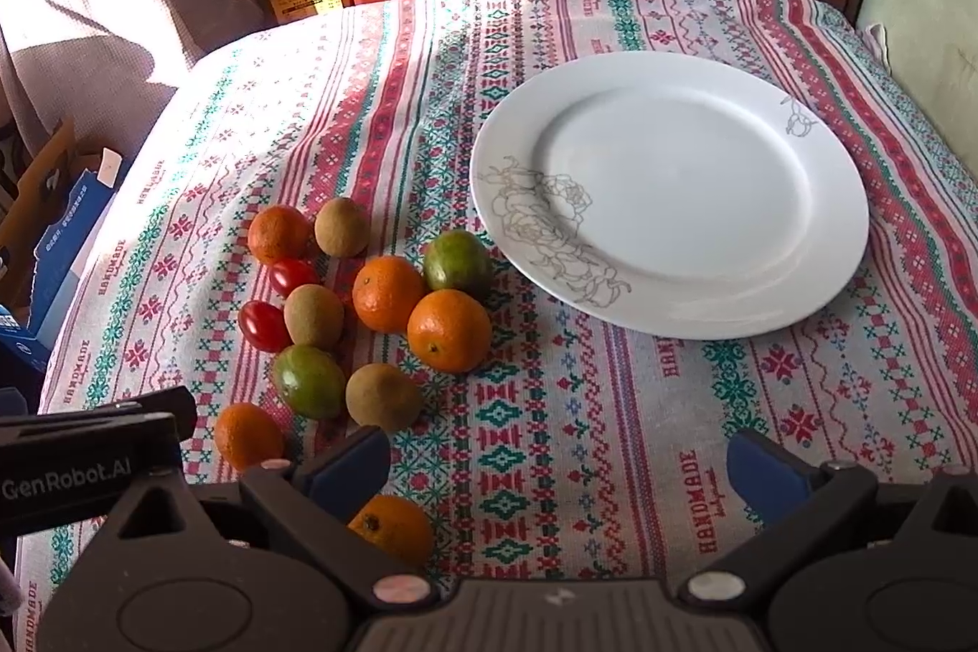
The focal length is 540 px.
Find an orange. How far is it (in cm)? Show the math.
Location: (448, 333)
Edge pixels: (413, 312), (488, 350)
Apparent span = sqrt((488 - 413)^2 + (350 - 312)^2) = 84 px
True span ≈ 3.2 cm
Distance from the camera = focal length * true span / apparent span = 540 * 3.2 / 84 = 20.6 cm
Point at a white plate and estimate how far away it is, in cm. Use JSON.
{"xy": [671, 194], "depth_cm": 25.9}
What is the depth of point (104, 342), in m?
0.22
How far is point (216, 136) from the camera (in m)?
0.31
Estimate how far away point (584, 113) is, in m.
0.29
